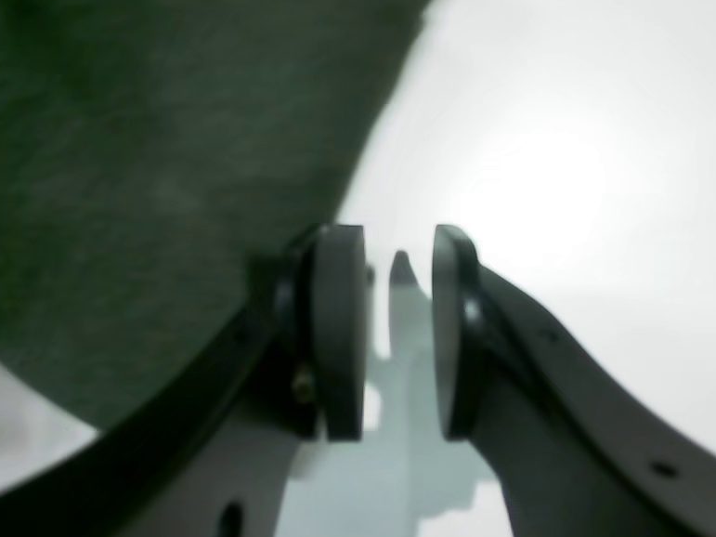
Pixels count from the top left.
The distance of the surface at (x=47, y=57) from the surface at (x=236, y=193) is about 78 mm.
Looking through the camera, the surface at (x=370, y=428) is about 172 mm away.
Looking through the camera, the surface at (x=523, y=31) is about 151 mm away.
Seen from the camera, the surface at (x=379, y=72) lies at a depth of 157 mm.
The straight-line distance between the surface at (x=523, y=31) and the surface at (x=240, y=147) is 92 mm.
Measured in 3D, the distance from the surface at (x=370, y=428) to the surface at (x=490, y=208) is 84 mm.
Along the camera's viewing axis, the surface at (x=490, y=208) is 157 mm out.
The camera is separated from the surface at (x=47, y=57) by 178 mm.
